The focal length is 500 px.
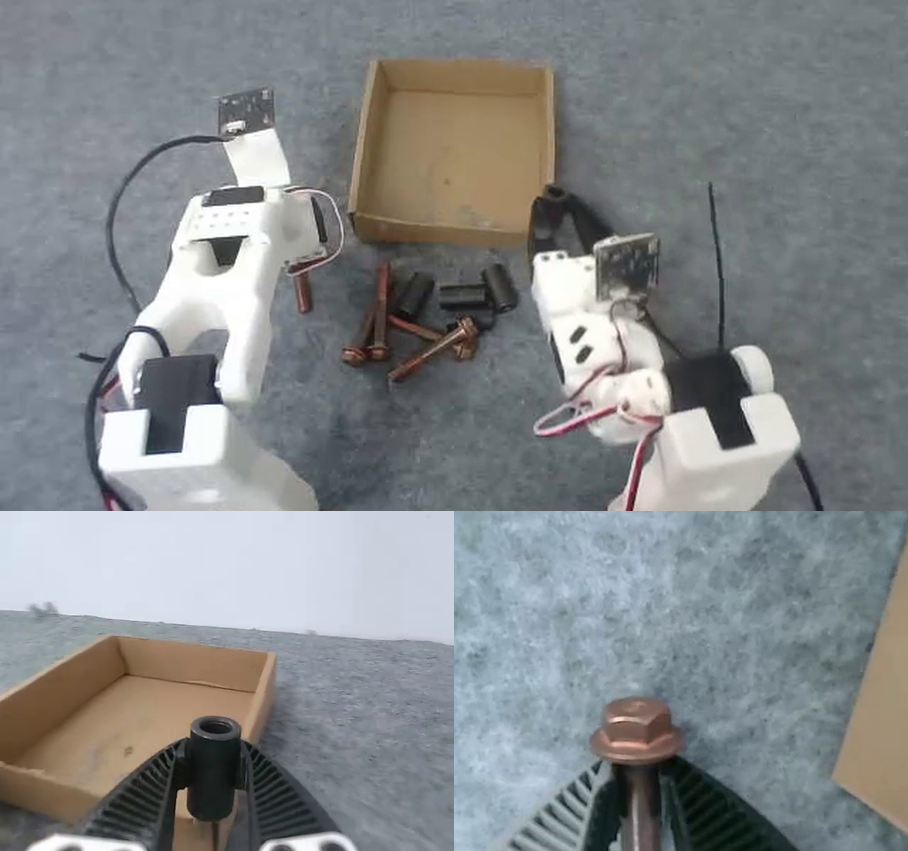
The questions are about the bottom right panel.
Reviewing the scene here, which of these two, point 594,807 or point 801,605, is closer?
point 594,807

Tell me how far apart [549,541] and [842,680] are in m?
0.076

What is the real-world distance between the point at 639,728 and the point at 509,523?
0.054 m

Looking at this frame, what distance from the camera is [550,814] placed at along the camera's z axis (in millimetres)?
99

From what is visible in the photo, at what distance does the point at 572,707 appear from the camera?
0.119 metres

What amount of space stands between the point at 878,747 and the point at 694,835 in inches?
1.82

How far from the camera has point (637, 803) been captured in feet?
0.374

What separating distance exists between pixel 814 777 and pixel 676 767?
36mm

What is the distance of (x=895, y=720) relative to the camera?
10.8 centimetres

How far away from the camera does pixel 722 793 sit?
0.104 metres

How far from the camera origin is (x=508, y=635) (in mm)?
117

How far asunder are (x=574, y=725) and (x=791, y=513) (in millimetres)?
71

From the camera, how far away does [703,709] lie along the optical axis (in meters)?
0.122

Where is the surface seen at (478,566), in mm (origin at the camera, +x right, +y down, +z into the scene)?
(-45, -25, 115)

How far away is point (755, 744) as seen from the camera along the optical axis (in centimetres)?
12.3

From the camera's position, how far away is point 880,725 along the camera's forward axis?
0.112 metres

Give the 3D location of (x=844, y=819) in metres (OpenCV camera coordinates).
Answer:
(0.041, 0.035, 0.126)

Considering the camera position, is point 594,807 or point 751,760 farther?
point 751,760

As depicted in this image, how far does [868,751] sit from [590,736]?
0.065 meters

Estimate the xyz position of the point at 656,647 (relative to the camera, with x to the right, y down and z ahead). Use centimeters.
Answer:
(-0.6, -0.8, 12.0)
